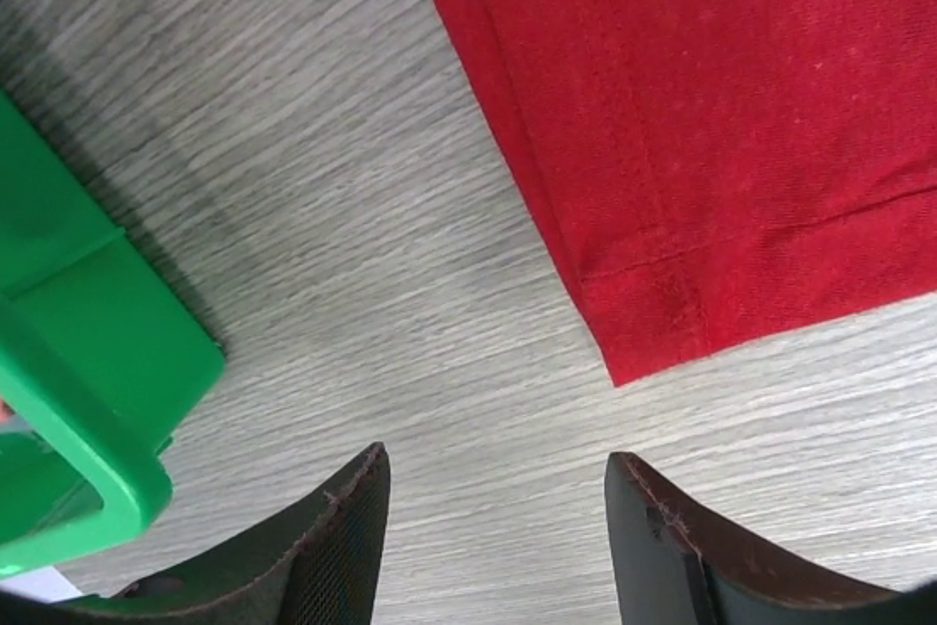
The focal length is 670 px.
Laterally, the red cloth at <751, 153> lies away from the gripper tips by 2.1 in right.
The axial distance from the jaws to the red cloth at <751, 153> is 1.7 in.
